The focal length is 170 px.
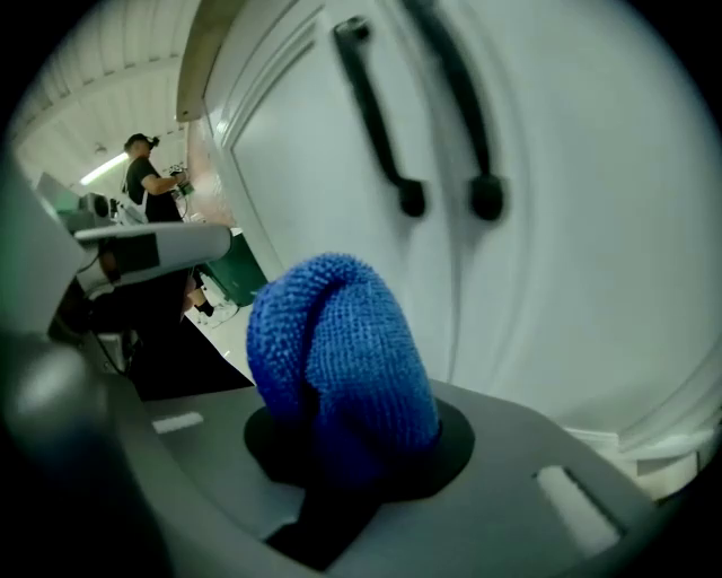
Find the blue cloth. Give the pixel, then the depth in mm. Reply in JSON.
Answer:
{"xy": [339, 362], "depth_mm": 48}

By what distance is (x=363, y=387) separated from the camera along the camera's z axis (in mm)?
46

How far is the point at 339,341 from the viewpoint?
50 mm

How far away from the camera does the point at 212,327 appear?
1123 millimetres
